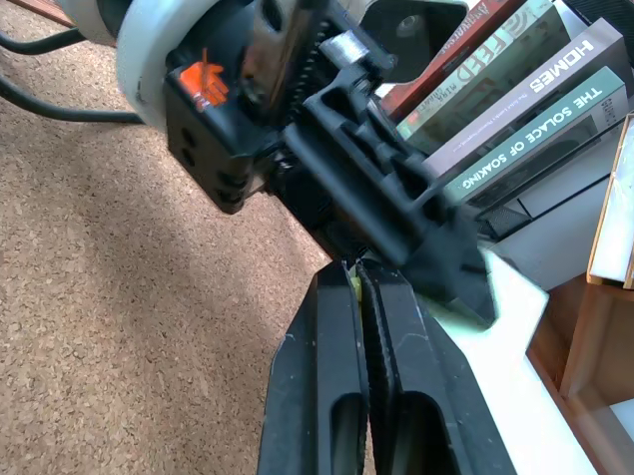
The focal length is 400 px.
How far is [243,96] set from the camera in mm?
101

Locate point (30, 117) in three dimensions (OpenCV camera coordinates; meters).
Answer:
(-0.130, -0.055, 0.174)

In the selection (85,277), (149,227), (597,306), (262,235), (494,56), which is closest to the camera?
(85,277)

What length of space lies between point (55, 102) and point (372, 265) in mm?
184

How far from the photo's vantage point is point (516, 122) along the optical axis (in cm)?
49.9

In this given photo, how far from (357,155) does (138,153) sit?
0.150 meters

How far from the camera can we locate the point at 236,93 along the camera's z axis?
0.102 m

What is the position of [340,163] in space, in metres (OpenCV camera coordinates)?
(0.006, -0.019, 0.103)

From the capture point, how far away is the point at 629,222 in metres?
0.356

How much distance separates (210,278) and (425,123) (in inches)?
18.65

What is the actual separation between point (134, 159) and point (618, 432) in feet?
2.092

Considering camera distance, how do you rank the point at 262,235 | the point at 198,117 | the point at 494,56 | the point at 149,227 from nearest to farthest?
the point at 198,117 → the point at 149,227 → the point at 262,235 → the point at 494,56

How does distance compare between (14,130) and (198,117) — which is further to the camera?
(14,130)

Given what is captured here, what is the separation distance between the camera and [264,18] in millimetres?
84

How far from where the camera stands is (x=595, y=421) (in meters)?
0.460

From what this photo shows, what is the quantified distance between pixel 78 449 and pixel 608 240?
1.398 ft

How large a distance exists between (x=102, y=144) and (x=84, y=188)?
34 mm

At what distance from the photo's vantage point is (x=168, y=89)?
9.9 centimetres

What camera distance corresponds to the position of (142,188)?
0.191 meters

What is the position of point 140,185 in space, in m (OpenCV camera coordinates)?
(-0.088, -0.026, 0.192)

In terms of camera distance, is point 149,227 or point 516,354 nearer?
point 516,354

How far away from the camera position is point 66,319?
0.439ft

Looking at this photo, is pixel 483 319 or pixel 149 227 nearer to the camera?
pixel 483 319
